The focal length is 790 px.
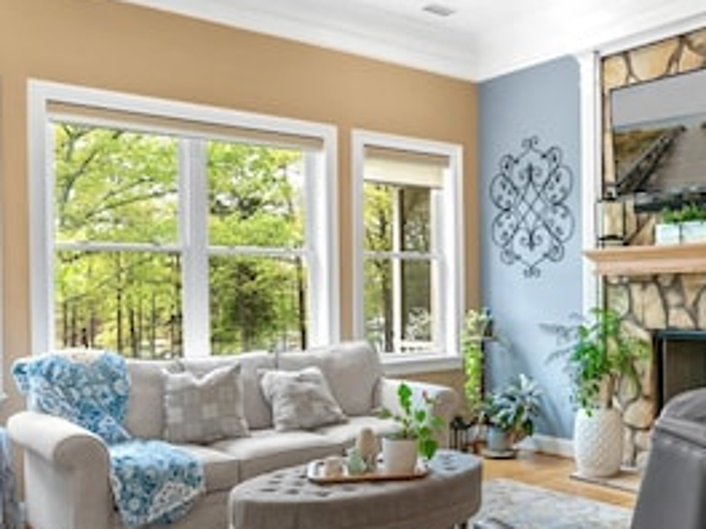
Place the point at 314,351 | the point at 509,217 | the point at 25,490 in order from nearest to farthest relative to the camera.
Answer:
the point at 25,490
the point at 314,351
the point at 509,217

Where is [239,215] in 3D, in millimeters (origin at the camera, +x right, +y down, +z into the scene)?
(-698, -310, 5317)

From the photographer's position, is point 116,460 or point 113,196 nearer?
point 116,460

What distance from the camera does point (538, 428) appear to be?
5.79m

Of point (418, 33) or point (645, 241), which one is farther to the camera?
point (418, 33)

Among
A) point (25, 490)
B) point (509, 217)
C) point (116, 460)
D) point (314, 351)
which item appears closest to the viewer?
point (116, 460)

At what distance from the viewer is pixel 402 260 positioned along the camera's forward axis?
608cm

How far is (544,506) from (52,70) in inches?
142

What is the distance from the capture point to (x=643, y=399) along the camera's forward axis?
16.4 feet

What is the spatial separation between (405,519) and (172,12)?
343 centimetres

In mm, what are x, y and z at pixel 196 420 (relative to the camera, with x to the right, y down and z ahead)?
(-785, 824, 4247)

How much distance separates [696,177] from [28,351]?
3.91 metres

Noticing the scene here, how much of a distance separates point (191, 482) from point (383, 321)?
8.29 feet

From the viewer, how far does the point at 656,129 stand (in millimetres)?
4870

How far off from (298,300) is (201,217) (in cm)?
87

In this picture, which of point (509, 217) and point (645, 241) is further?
point (509, 217)

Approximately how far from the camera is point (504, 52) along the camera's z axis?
609cm

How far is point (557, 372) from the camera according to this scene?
5643mm

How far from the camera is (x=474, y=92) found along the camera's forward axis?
645cm

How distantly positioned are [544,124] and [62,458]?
157 inches

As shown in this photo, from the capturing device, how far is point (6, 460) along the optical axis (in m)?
3.48

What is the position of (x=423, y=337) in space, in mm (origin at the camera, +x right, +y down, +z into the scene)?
(585, 586, 6173)

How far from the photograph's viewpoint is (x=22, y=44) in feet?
14.9
